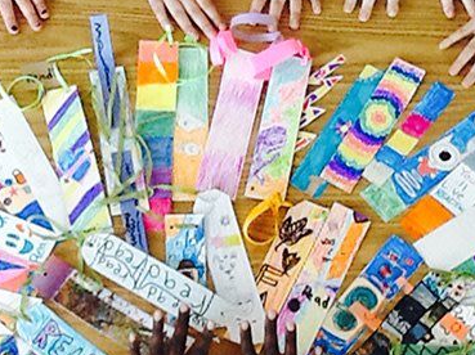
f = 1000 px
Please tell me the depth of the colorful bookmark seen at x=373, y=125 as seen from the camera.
about 1.27 m

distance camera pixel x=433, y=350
about 1.22 m

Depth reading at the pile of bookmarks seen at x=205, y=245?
about 1.23 m

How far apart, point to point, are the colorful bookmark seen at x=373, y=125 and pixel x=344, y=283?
about 0.21 m

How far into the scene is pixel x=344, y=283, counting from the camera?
about 1.23 m

